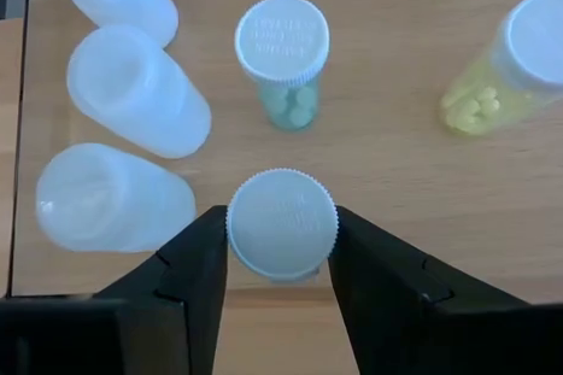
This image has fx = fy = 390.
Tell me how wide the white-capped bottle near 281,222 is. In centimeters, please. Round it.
Best guess: 3 cm.
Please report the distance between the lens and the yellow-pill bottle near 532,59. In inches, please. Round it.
It's about 4 in away.
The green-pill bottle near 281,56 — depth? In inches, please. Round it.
It's about 4 in away.
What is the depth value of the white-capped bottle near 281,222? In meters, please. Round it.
0.09 m or so.
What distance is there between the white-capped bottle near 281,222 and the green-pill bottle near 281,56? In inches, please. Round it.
The distance is about 2 in.
